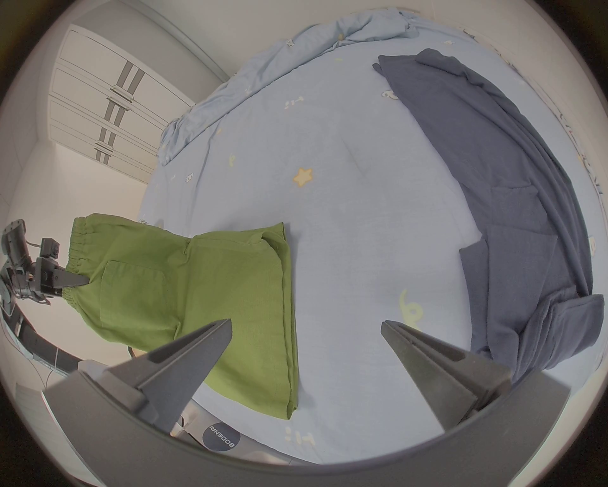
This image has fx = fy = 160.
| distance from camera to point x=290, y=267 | 21.1 cm. |
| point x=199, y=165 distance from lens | 44.6 cm. |
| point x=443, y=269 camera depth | 13.6 cm. |
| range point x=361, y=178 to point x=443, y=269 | 14.6 cm. |
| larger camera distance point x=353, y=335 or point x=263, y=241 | Point x=263, y=241. |
